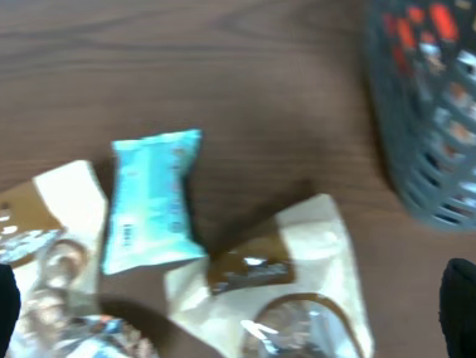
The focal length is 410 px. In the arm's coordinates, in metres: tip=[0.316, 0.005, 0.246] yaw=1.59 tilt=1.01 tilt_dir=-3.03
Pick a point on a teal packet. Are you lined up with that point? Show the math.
Teal packet: pixel (150, 240)
Where the gripper would land if lowered vertically: (251, 356)
Offset right in the picture ≈ -0.081 m
Offset up in the picture ≈ 0.089 m
Picture right, in the arm's axes = (cos(yaw), sin(yaw)) = (cos(1.59), sin(1.59)) = (-0.019, 1.000)
Picture up, in the arm's axes = (-sin(yaw), cos(yaw)) = (-1.000, -0.019)
Move = offset right × picture right + offset up × picture up = -0.081 × (-0.019, 1.000) + 0.089 × (-1.000, -0.019) = (-0.087, -0.083) m
Target = tip + move = (0.316, 0.005) + (-0.087, -0.083) = (0.229, -0.078) m
Length of the move = √((-0.087)² + (-0.083)²) = 0.120 m
Lined up (within 0.02 m)? 0.120 ≥ 0.02, so no
